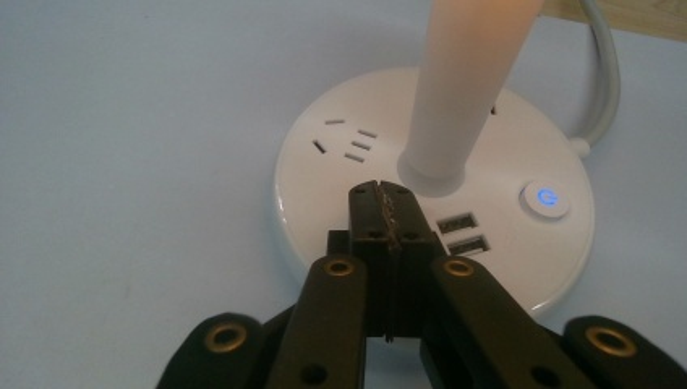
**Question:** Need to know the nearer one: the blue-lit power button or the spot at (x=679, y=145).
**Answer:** blue-lit power button

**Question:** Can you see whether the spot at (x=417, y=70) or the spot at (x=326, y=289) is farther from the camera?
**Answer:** spot at (x=417, y=70)

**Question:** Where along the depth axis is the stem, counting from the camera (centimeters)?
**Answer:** 8.4

